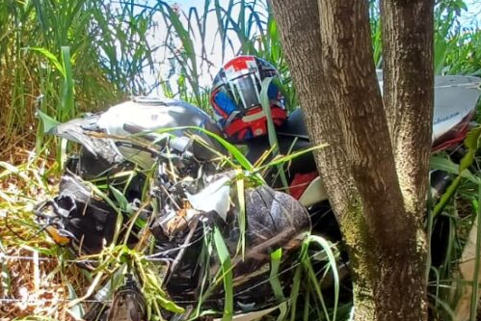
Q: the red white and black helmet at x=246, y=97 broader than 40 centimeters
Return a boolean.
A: False
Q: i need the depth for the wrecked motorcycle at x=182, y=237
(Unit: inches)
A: 64.2 inches.
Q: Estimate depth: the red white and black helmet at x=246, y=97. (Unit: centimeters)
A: 204.9 centimeters.
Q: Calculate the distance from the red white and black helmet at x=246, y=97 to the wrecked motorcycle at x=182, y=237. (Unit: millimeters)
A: 631 millimeters.
